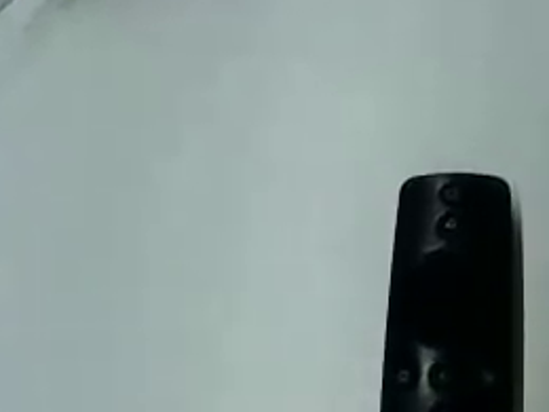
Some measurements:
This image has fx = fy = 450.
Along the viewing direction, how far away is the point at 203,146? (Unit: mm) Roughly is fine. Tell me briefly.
Looks like 212 mm.
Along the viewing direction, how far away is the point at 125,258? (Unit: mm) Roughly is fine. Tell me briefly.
Looks like 198 mm.
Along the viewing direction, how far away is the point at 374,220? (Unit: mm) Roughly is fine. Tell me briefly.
Looks like 157 mm.
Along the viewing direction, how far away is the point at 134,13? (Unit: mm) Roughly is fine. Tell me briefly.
Looks like 337 mm.
